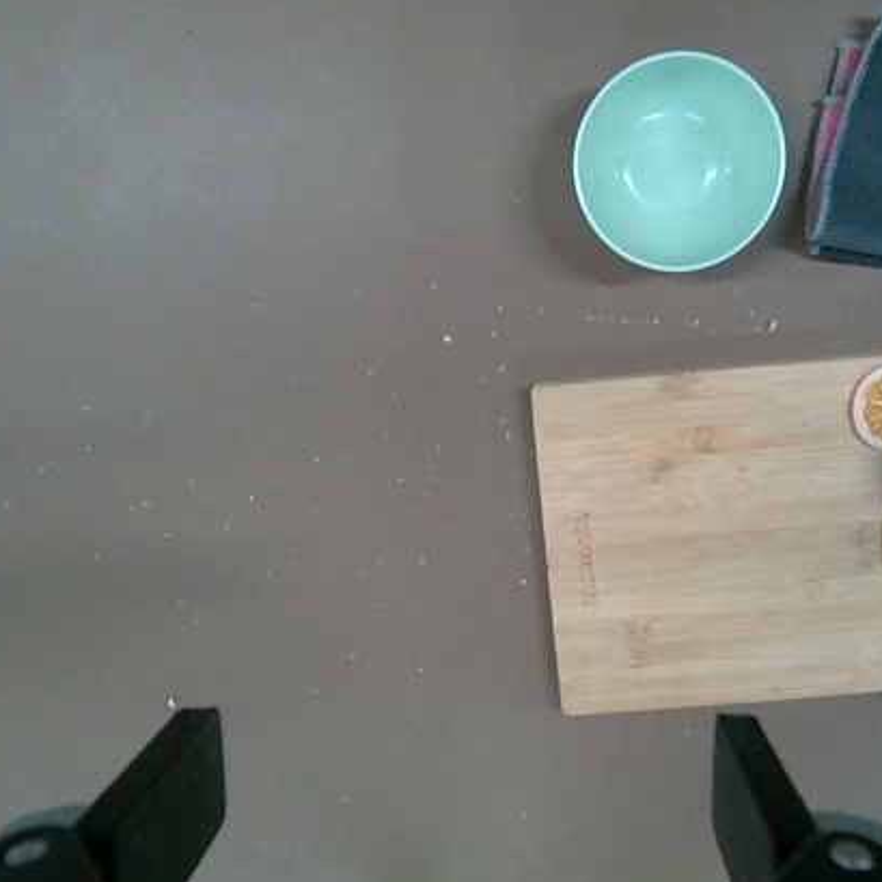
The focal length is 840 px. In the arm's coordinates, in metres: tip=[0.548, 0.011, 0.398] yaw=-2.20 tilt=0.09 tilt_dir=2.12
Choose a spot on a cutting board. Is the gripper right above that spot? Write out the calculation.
Cutting board: at (786, 522)
Going straight down, the gripper lands at: (528, 406)
Offset right in the picture ≈ 0.169 m
Offset up in the picture ≈ -0.079 m
Picture right, in the arm's axes = (cos(yaw), sin(yaw)) = (cos(-2.20), sin(-2.20)) = (-0.589, -0.808)
Picture up, in the arm's axes = (-sin(yaw), cos(yaw)) = (0.808, -0.589)
Move = offset right × picture right + offset up × picture up = 0.169 × (-0.589, -0.808) + (-0.079) × (0.808, -0.589) = (-0.163, -0.090) m
New position = tip + move = (0.548, 0.011) + (-0.163, -0.090) = (0.385, -0.079) m
Distance to move = √((-0.163)² + (-0.090)²) = 0.186 m
Lined up (within 0.02 m)? 0.186 ≥ 0.02, so no
